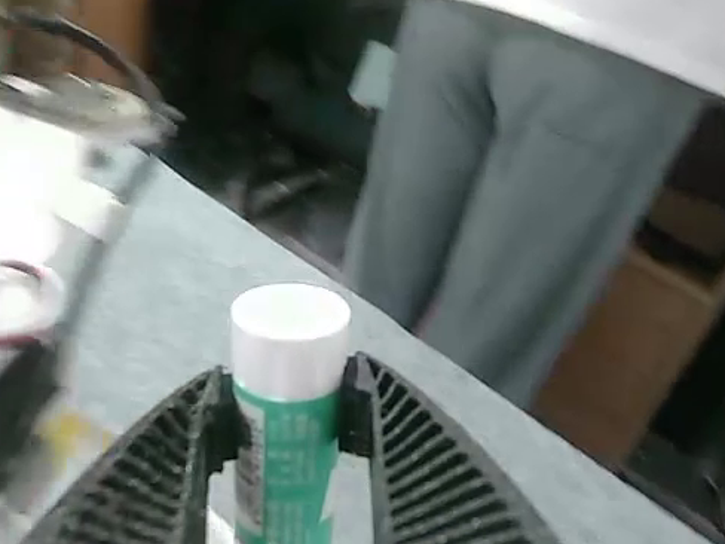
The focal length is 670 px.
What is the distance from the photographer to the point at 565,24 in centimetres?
61.6

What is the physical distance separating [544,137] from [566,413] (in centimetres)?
82.7

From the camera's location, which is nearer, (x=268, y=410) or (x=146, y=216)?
(x=268, y=410)

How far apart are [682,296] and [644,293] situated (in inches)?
2.33

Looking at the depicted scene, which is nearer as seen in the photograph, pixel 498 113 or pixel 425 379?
pixel 425 379

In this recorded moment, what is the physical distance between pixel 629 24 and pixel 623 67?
3.5 cm

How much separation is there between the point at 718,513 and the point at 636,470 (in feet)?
0.535

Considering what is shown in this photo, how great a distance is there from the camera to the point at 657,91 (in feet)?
2.014

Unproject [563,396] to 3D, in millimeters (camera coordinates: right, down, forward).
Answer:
(391, 242, 1335)

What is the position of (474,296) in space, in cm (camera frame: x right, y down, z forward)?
(12.5, 2.8, 76.2)

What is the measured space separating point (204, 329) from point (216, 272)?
0.261 ft

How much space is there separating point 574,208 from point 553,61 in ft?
0.463

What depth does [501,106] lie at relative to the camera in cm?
69.2

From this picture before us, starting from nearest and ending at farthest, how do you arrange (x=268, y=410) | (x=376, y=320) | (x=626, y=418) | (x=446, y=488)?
(x=446, y=488) → (x=268, y=410) → (x=376, y=320) → (x=626, y=418)

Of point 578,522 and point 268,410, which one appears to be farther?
point 578,522

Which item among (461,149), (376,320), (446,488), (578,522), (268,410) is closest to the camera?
(446,488)

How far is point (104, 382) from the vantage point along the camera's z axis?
1.497 ft

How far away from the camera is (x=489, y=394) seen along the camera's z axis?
56.7 centimetres

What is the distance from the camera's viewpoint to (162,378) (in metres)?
0.476

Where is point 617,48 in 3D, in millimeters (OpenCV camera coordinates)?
(220, -194, 602)

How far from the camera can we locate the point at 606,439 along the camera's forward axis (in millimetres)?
1315

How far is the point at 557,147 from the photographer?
657 mm

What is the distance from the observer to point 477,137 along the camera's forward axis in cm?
75.1
